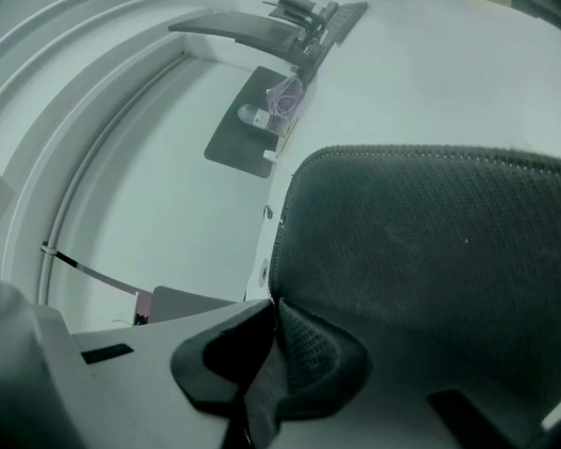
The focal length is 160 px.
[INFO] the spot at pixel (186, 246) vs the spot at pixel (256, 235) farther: the spot at pixel (256, 235)
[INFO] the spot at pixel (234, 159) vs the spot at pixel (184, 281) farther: the spot at pixel (184, 281)
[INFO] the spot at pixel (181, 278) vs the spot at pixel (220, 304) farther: the spot at pixel (181, 278)
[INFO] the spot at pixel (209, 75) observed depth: 98 centimetres
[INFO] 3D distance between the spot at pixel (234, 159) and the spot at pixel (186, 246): 44 centimetres
